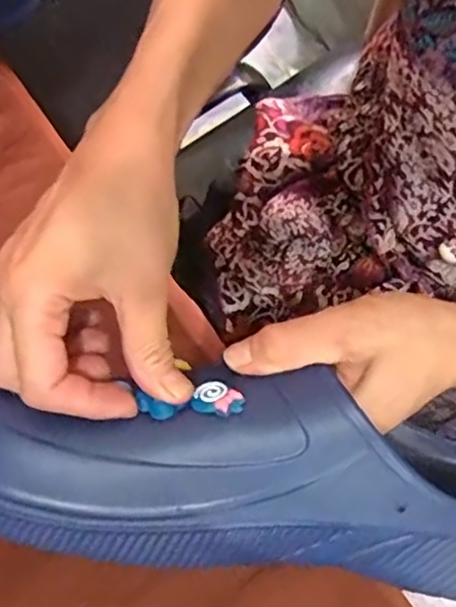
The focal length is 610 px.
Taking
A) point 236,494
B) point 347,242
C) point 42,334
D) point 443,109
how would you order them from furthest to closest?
1. point 347,242
2. point 443,109
3. point 236,494
4. point 42,334

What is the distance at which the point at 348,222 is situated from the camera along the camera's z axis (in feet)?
1.42

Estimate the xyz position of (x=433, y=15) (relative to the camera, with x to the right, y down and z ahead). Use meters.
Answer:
(0.086, -0.121, 0.276)

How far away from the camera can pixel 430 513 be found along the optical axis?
26.0 centimetres

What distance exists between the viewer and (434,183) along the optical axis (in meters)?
0.34

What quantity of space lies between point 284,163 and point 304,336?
0.23 m

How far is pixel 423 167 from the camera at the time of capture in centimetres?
34.5

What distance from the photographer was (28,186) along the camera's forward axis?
0.45 metres

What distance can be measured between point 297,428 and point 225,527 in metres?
0.05

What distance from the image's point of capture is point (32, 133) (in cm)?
46.1

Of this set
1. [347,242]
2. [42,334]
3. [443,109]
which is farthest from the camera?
[347,242]

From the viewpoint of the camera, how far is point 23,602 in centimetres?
34.6

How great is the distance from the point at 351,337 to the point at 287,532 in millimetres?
88

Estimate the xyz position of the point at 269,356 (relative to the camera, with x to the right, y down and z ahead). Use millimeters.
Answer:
(18, 24, 266)

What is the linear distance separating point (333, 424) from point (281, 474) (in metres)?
0.03

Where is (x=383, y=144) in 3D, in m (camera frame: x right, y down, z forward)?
(0.088, -0.089, 0.363)

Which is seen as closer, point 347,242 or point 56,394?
point 56,394

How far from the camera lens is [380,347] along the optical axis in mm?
258

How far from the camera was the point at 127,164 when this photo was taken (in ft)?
0.79

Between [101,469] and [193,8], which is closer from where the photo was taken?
[101,469]

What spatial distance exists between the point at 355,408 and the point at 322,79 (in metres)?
0.56

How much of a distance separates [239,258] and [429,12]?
237 mm
